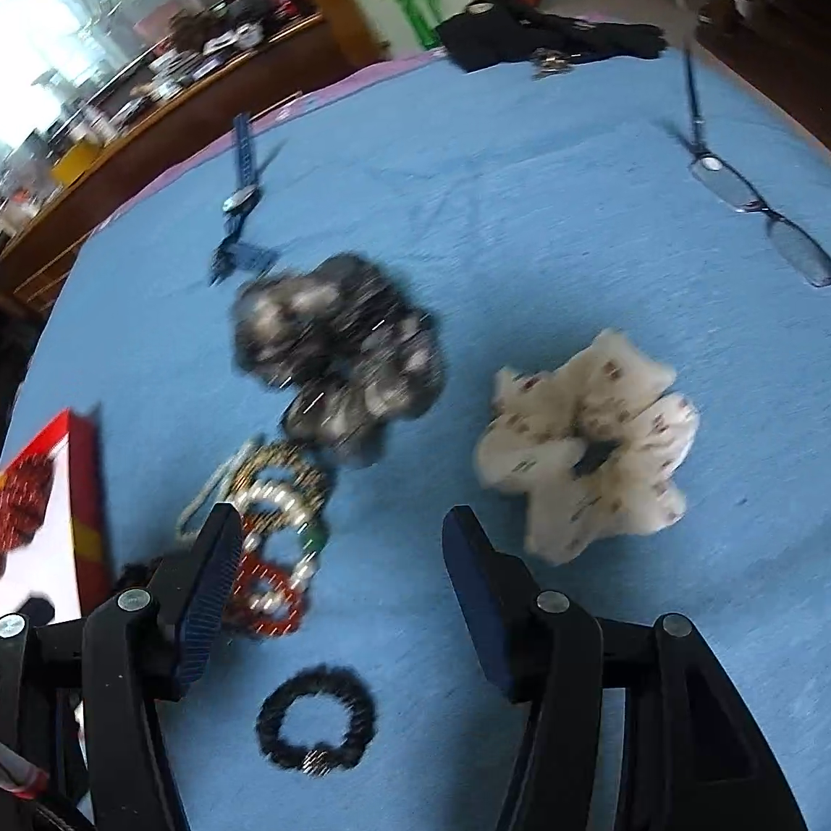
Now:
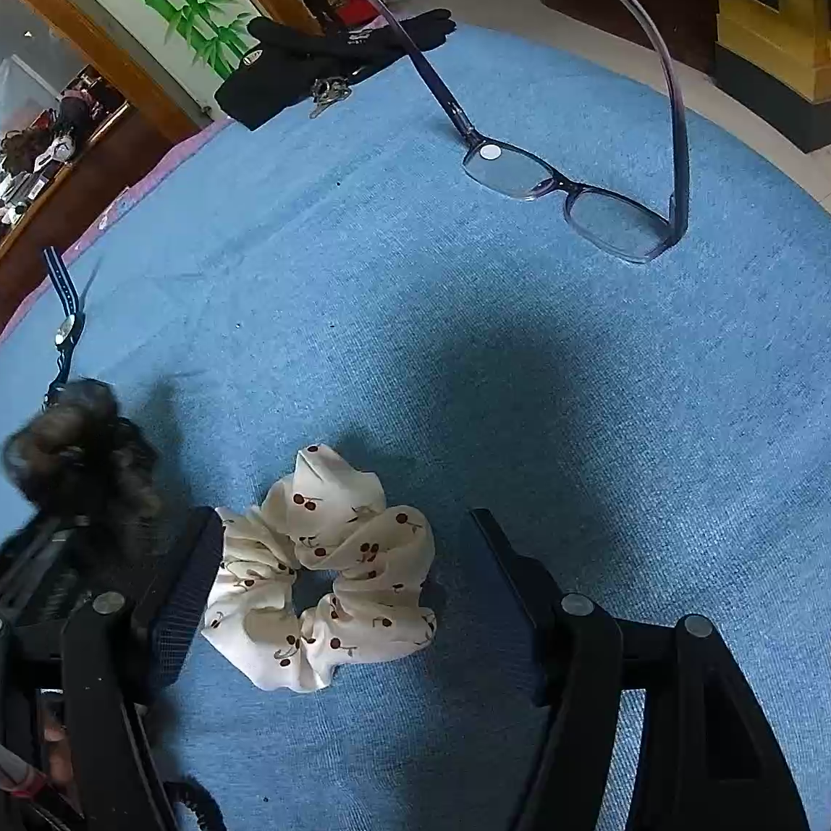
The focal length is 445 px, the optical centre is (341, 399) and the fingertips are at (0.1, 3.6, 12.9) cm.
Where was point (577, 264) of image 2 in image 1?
[775, 271]
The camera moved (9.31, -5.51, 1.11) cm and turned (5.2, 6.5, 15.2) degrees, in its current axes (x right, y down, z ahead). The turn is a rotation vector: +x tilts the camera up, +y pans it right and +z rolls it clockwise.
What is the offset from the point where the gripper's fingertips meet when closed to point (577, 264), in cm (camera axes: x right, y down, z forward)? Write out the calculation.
Same point in image 1: (775, 271)
Lens distortion: too large to triangulate
Depth ~ 16.9 cm
Right of the camera ~ 10.4 cm
Down from the camera ~ -5.9 cm
Offset = (right, down, depth) - fingertips = (10.4, -5.9, 16.9) - (0.1, 3.6, 12.9) = (10.3, -9.5, 4.0) cm
If I closed now, would that point be between the fingertips? no
